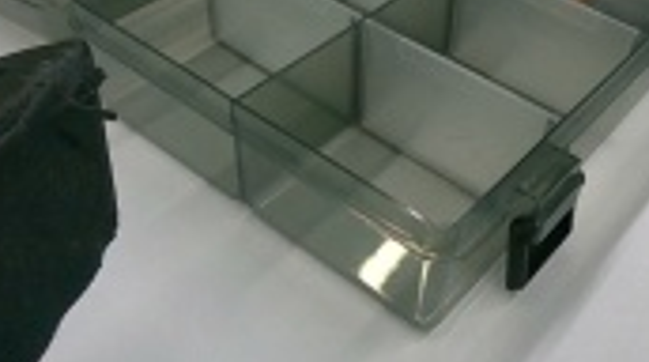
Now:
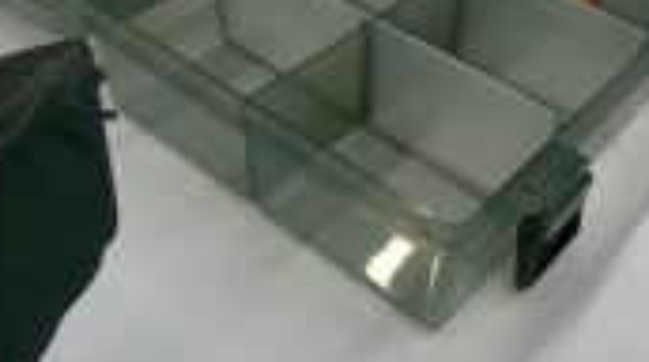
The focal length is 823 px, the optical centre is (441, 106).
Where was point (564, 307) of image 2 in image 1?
[556, 307]
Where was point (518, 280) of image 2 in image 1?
[510, 281]
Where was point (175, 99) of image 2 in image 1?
[164, 101]
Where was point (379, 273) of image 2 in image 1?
[371, 275]
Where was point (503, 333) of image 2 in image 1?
[495, 334]
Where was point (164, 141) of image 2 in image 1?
[153, 142]
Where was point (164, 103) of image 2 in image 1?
[152, 105]
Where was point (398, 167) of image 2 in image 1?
[389, 168]
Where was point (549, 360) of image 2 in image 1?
[540, 361]
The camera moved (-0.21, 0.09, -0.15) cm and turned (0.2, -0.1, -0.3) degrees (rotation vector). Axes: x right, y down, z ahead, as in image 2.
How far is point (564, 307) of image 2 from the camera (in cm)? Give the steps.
In image 1: (556, 307)
Lens distortion: small
Without the rotation = (556, 307) rotated by (-0.2, 0.1, 0.3) degrees = (557, 311)
Parallax in x = 557 − 564 = -7 px, too small to triangulate
Depth by eye ≈ 21.3 cm
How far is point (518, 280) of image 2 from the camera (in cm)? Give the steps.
In image 1: (510, 281)
Lens distortion: small
Without the rotation = (510, 281) rotated by (-0.2, 0.1, 0.3) degrees = (511, 284)
Parallax in x = 511 − 518 = -7 px, too small to triangulate
Depth by eye ≈ 20.9 cm
